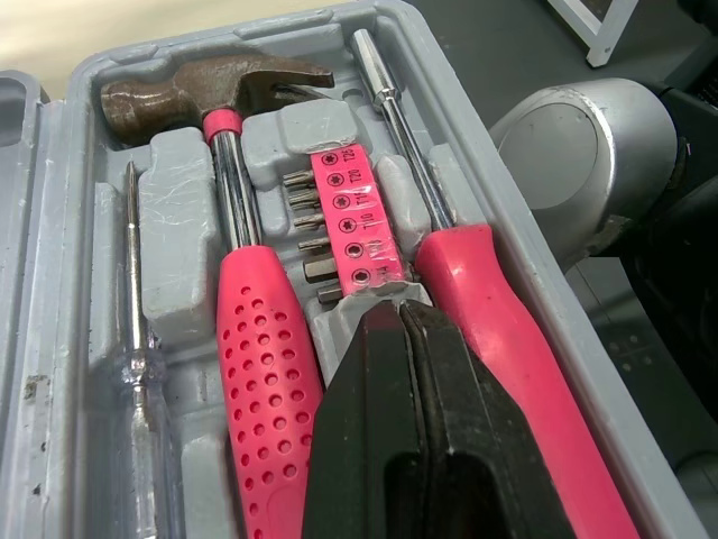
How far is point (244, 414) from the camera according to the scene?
95mm

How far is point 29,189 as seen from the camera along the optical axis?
11.9 centimetres

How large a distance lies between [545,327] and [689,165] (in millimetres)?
162

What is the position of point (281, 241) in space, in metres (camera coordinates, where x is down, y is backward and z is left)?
(-0.008, -0.122, 0.022)

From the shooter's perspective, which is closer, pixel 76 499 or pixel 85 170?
pixel 76 499

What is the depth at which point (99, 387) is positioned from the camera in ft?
0.318

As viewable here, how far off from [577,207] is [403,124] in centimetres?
12.6

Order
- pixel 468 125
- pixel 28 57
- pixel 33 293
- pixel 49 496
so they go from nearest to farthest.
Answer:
pixel 49 496, pixel 33 293, pixel 468 125, pixel 28 57

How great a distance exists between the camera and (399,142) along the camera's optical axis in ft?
0.444

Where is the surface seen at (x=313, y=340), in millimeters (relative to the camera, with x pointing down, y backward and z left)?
(17, -106, 11)

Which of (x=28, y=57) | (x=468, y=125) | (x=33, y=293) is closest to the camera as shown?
(x=33, y=293)

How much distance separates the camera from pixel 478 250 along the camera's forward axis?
10.9 centimetres

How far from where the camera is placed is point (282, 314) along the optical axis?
0.342 ft

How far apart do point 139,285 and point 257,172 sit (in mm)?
45

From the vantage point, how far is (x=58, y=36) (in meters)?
0.179

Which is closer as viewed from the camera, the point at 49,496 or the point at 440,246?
the point at 49,496

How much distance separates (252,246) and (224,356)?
1.11 inches

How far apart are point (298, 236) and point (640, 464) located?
0.095 metres

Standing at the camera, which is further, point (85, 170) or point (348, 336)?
point (85, 170)

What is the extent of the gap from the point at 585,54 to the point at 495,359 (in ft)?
3.823

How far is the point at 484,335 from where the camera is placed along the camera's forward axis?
0.098 metres

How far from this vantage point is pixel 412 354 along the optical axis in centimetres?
7.7

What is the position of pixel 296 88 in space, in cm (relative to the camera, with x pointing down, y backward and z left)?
(-6.1, -14.6, 2.1)
